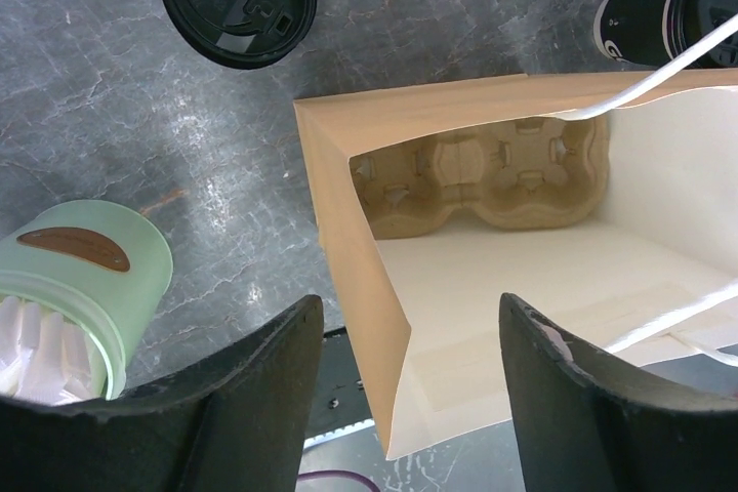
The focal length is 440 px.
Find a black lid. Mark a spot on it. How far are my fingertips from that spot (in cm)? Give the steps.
Where the fingertips would meet: at (409, 303), depth ≈ 14.9 cm
Black lid: at (243, 33), depth ≈ 29.0 cm
Forward = object depth − fingertip depth = 29.0 − 14.9 = 14.1 cm
Right of the fingertips ≈ -11.1 cm
Down from the fingertips ≈ -16.0 cm
Straight-line distance = √(forward² + right² + down²) = √(14.1² + (-11.1)² + (-16.0)²) = 24.0 cm
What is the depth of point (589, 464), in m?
0.073
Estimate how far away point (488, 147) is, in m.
0.339
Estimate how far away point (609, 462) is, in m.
0.065
